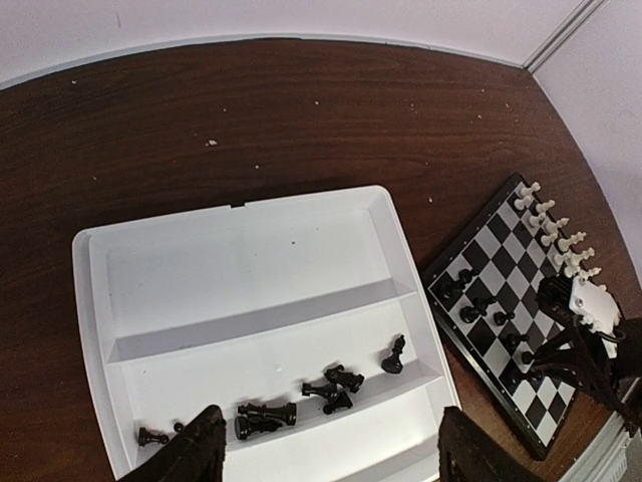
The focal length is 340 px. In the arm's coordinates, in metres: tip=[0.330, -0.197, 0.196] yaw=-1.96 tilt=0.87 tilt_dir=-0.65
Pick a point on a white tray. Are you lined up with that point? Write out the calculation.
White tray: at (226, 306)
Spot straight below the gripper: (267, 400)
Offset right in the image ≈ -0.039 m
Offset up in the image ≈ 0.075 m
Image right, in the arm's axes = (cos(yaw), sin(yaw)) = (cos(-1.96), sin(-1.96)) = (-0.379, -0.925)
Image up, in the arm's axes = (-sin(yaw), cos(yaw)) = (0.925, -0.379)
Move = offset right × image right + offset up × image up = -0.039 × (-0.379, -0.925) + 0.075 × (0.925, -0.379) = (0.084, 0.008) m
Target = tip + move = (0.330, -0.197) + (0.084, 0.008) = (0.414, -0.189) m
Distance to move = √(0.084² + 0.008²) = 0.084 m
Lined up (within 0.02 m)? 0.084 ≥ 0.02, so no
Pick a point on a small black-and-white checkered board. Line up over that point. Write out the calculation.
Small black-and-white checkered board: at (500, 245)
Spot straight below the gripper: (267, 400)
Offset right in the image ≈ 0.260 m
Offset up in the image ≈ 0.166 m
Image right, in the arm's axes = (cos(yaw), sin(yaw)) = (cos(-1.96), sin(-1.96)) = (-0.379, -0.925)
Image up, in the arm's axes = (-sin(yaw), cos(yaw)) = (0.925, -0.379)
Move = offset right × image right + offset up × image up = 0.260 × (-0.379, -0.925) + 0.166 × (0.925, -0.379) = (0.055, -0.303) m
Target = tip + move = (0.330, -0.197) + (0.055, -0.303) = (0.385, -0.500) m
Distance to move = √(0.055² + (-0.303)²) = 0.308 m
Lined up before the move (within 0.02 m)? 0.308 ≥ 0.02, so no
